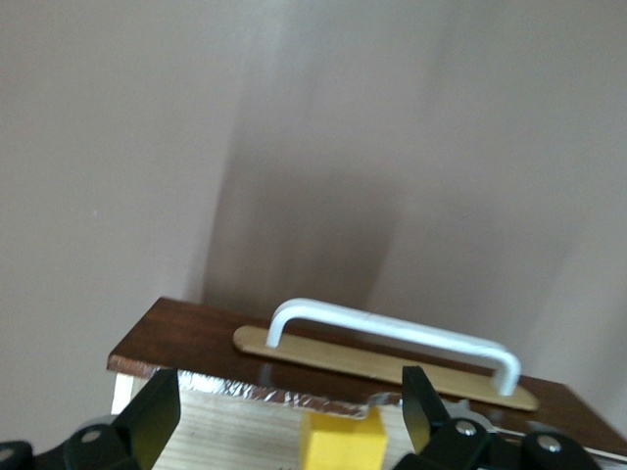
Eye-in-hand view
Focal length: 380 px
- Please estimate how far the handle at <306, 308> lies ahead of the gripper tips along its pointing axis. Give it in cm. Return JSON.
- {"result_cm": 6.4}
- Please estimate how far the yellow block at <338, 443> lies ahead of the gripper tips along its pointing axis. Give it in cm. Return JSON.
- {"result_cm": 5.8}
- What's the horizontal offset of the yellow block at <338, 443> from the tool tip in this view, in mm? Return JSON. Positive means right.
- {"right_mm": 25}
